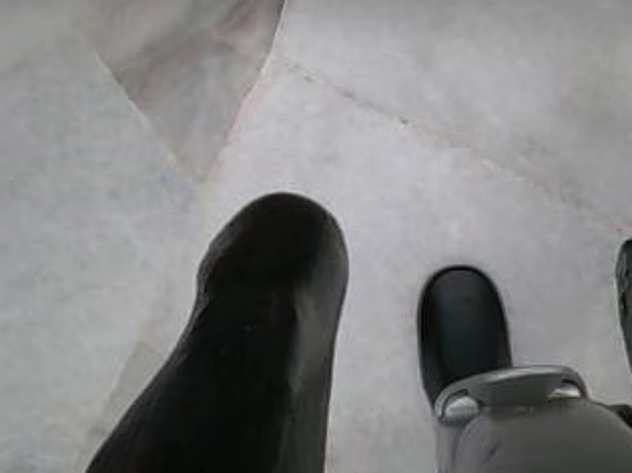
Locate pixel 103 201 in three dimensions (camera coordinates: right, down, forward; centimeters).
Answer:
(-17.2, -2.9, 68.9)

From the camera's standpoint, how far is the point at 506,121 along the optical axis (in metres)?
0.640

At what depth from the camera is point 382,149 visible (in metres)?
0.654

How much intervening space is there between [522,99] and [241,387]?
0.611 metres

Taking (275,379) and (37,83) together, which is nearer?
(275,379)

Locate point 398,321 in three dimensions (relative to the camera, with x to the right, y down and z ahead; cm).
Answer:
(6.6, 6.8, 65.0)

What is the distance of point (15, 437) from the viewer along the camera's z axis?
699mm

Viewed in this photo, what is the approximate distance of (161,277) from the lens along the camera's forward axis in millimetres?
680

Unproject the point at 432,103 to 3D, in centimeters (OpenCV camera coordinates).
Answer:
(9.4, -10.8, 64.8)

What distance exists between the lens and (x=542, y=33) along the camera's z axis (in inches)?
25.06

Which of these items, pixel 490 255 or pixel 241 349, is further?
pixel 490 255

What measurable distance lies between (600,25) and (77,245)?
464mm

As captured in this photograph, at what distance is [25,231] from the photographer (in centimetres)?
69.9

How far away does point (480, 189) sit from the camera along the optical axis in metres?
0.642

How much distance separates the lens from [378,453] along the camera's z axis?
0.652 metres

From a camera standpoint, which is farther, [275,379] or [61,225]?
[61,225]

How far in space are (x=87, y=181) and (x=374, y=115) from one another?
9.50 inches

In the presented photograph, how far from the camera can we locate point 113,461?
6.4 cm

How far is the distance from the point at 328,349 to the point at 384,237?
0.565 m

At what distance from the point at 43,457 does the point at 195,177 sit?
259mm

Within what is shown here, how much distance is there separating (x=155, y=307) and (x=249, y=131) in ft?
0.532
